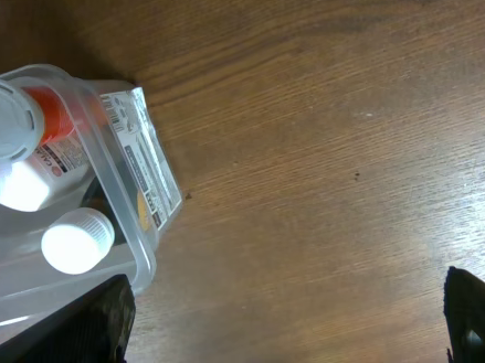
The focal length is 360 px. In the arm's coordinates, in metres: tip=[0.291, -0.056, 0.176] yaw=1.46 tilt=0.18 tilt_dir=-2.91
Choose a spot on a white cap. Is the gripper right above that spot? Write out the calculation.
White cap: at (80, 236)
Where the gripper would land: (290, 147)
Error right in the picture: about -0.102 m
Error up in the picture: about -0.023 m
Picture right, in the arm's axes = (cos(yaw), sin(yaw)) = (cos(1.46), sin(1.46)) = (0.111, 0.994)
Picture up, in the arm's axes = (-sin(yaw), cos(yaw)) = (-0.994, 0.111)
Move = error right * picture right + error up * picture up = -0.102 * (0.111, 0.994) + (-0.023) * (-0.994, 0.111) = (0.012, -0.104) m
Target = tip + move = (0.291, -0.056) + (0.012, -0.104) = (0.303, -0.160) m
Distance to move = sqrt(0.012^2 + (-0.104)^2) = 0.105 m
Lined up (within 0.02 m)? 0.105 >= 0.02, so no
